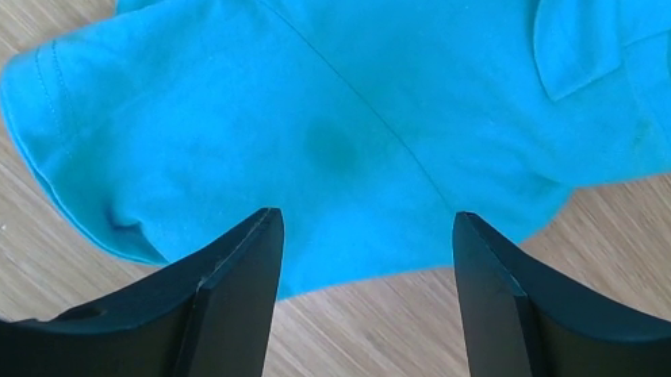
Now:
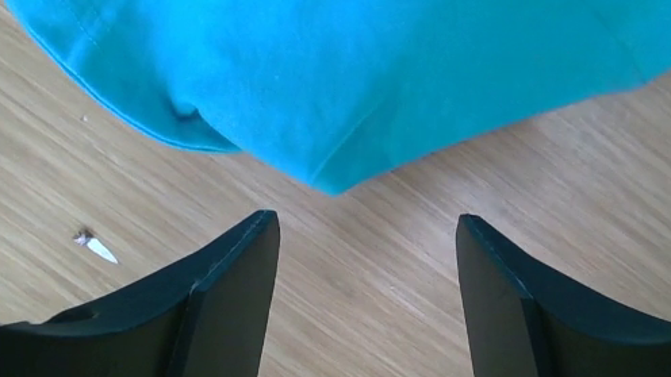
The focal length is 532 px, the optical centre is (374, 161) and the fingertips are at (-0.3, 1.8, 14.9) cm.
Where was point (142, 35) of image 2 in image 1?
[105, 153]
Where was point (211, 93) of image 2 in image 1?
[160, 216]
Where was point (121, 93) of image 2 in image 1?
[75, 199]
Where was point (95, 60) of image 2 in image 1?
[66, 169]
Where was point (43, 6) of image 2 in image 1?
[38, 120]
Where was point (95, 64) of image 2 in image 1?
[65, 172]
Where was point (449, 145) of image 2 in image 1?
[341, 285]
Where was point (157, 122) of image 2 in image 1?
[98, 228]
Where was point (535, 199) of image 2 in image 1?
[393, 329]
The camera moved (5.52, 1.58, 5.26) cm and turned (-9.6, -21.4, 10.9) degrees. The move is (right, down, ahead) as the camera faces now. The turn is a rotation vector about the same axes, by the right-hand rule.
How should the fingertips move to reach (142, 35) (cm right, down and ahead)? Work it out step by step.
Same point in image 1: (105, 153)
Lens distortion: small
Corrected for the turn = (105, 153) rotated by (9.6, 21.4, -10.9) degrees = (316, 97)
Parallax in x = 316 - 142 = 174 px
Pixels from centre = 316 - 374 = -58 px
Depth = (focal length · move right - pixels from centre · move ahead) / parallax = (532 · 5.52 - (-58) · 5.26) / 174 = (2936.64 - (-305.08)) / 174 = 3241.72 / 174 = 18.6 cm
Right of the camera = (x - centre x) · depth / focal length = (142 - 374) · 18.6 / 532 = -8.1 cm
Down from the camera = (y - centre y) · depth / focal length = (35 - 161) · 18.6 / 532 = -4.4 cm
From the fingertips = (right, down, depth) - fingertips = (-8.1, -4.4, 18.6) - (-0.3, 1.8, 14.9) = (-7.8, -6.2, 3.7) cm
Would closing now pinch that exact spot? no
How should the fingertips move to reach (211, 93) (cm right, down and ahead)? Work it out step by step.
Same point in image 1: (160, 216)
Lens distortion: small
Corrected for the turn = (160, 216) rotated by (9.6, 21.4, -10.9) degrees = (374, 144)
Parallax in x = 374 - 211 = 163 px
Pixels from centre = 374 - 374 = 0 px
Depth = (focal length · move right - pixels from centre · move ahead) / parallax = (532 · 5.52 - 0 · 5.26) / 163 = (2936.64 - 0) / 163 = 2936.64 / 163 = 18.0 cm
Right of the camera = (x - centre x) · depth / focal length = (211 - 374) · 18.0 / 532 = -5.5 cm
Down from the camera = (y - centre y) · depth / focal length = (93 - 161) · 18.0 / 532 = -2.3 cm
From the fingertips = (right, down, depth) - fingertips = (-5.5, -2.3, 18.0) - (-0.3, 1.8, 14.9) = (-5.2, -4.1, 3.1) cm
Would closing now pinch that exact spot? no
